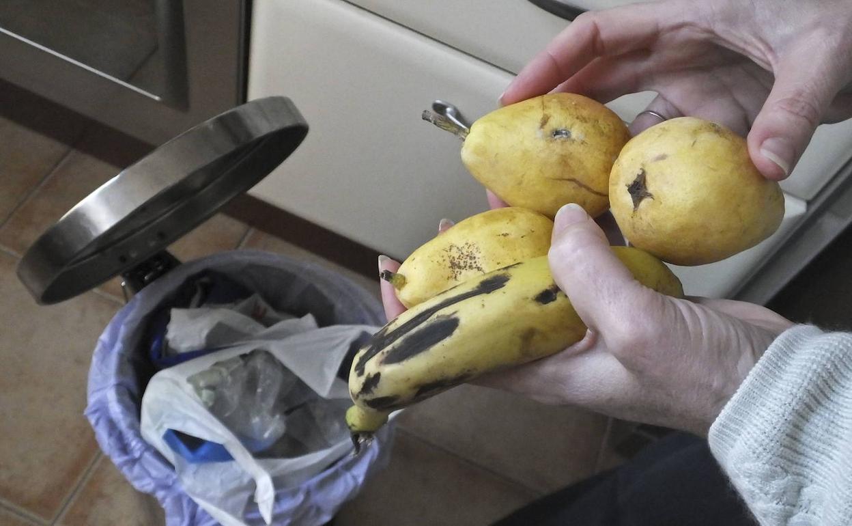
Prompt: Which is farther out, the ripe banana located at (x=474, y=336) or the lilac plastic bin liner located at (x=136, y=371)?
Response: Looks like the lilac plastic bin liner.

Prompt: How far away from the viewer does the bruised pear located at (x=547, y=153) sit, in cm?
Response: The depth is 52.7cm.

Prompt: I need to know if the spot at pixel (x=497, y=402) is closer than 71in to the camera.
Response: Yes

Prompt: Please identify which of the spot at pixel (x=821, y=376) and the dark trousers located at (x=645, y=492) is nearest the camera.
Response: The closer one is the spot at pixel (x=821, y=376).

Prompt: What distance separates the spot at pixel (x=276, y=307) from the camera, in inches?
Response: That's 33.9in.

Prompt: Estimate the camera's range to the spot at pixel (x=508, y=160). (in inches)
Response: Maybe 21.1in.

